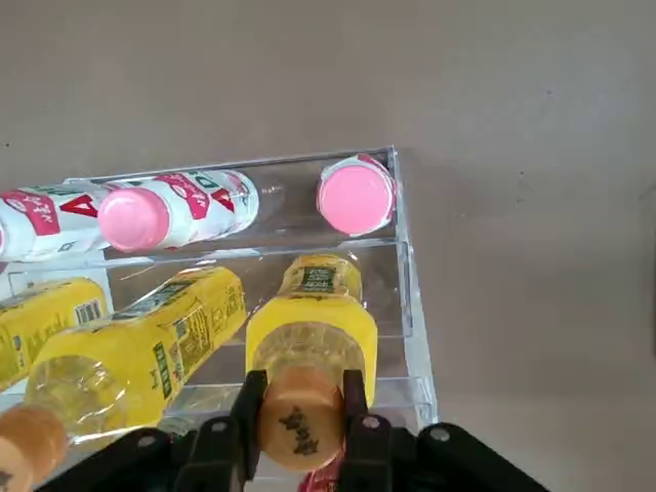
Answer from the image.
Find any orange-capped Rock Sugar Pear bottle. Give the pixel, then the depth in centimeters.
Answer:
(311, 338), 16 centimeters
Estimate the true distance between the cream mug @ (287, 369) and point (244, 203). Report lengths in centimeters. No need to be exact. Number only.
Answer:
Can't see any cream mug.
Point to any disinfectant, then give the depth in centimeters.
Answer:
Not visible.
